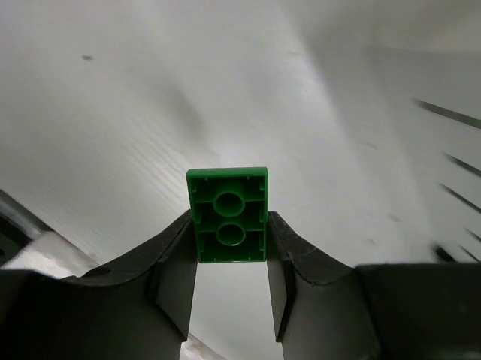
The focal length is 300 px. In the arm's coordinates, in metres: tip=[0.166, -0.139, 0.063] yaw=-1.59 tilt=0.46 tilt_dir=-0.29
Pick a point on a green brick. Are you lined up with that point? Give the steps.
Green brick: pixel (228, 198)
Spot straight below the gripper: (231, 216)
Gap right in the picture ≈ -0.002 m
Gap up in the picture ≈ 0.017 m
Picture right, in the arm's axes = (cos(yaw), sin(yaw)) = (cos(-1.59), sin(-1.59)) = (-0.019, -1.000)
Picture up, in the arm's axes = (-sin(yaw), cos(yaw)) = (1.000, -0.019)
Move = gap right × picture right + gap up × picture up = -0.002 × (-0.019, -1.000) + 0.017 × (1.000, -0.019) = (0.017, 0.002) m
New position = tip + move = (0.166, -0.139) + (0.017, 0.002) = (0.183, -0.137) m
Length of the move = √(0.017² + 0.002²) = 0.017 m
Lined up (within 0.02 m)? 0.017 < 0.02, so yes
